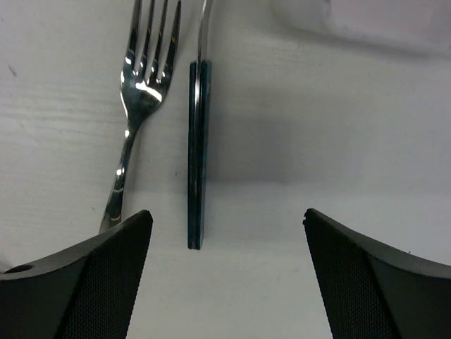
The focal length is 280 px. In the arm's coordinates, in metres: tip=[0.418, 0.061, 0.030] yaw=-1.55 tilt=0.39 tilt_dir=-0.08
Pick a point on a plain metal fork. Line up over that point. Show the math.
Plain metal fork: at (143, 91)
Going straight down, the gripper lands at: (227, 187)
Gap right in the picture ≈ -0.041 m
Gap up in the picture ≈ 0.058 m
Picture right, in the arm's axes = (cos(yaw), sin(yaw)) = (cos(-1.55), sin(-1.55)) = (0.021, -1.000)
Picture up, in the arm's axes = (-sin(yaw), cos(yaw)) = (1.000, 0.021)
Move = gap right × picture right + gap up × picture up = -0.041 × (0.021, -1.000) + 0.058 × (1.000, 0.021) = (0.057, 0.042) m
Goal = tip + move = (0.418, 0.061) + (0.057, 0.042) = (0.475, 0.103) m
Distance to move = √(0.057² + 0.042²) = 0.071 m
Lined up before the move (within 0.02 m)? 0.071 ≥ 0.02, so no
